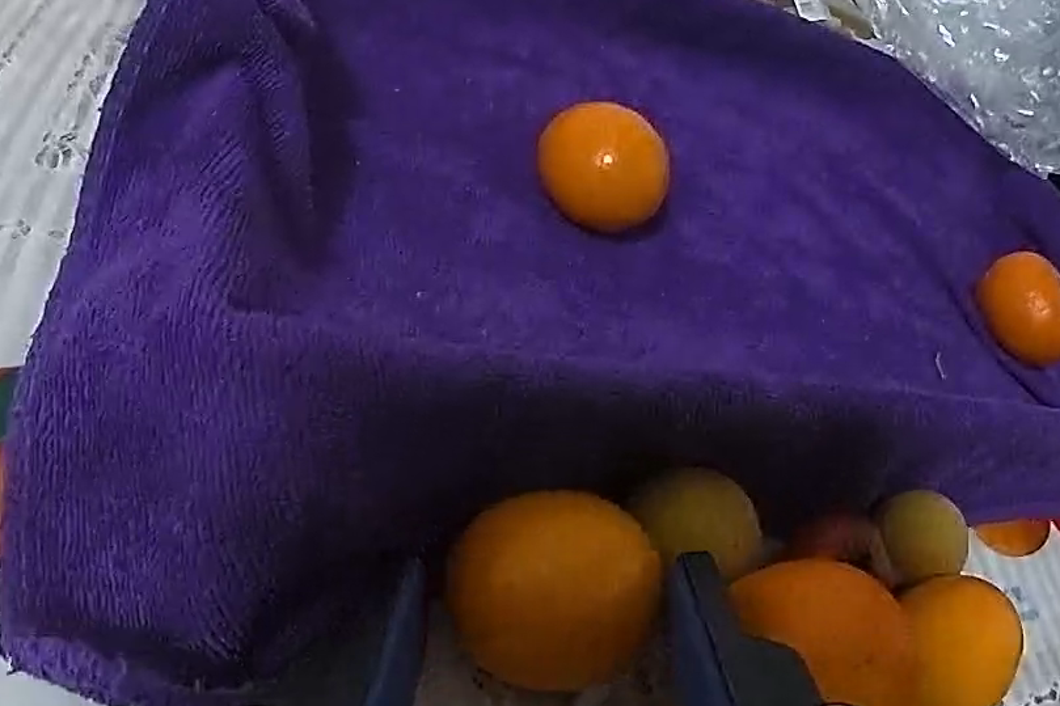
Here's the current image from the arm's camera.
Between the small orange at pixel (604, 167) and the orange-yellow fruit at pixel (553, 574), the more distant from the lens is the small orange.
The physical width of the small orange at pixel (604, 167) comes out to 3.2 cm.
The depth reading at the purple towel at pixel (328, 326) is 11.3 cm.
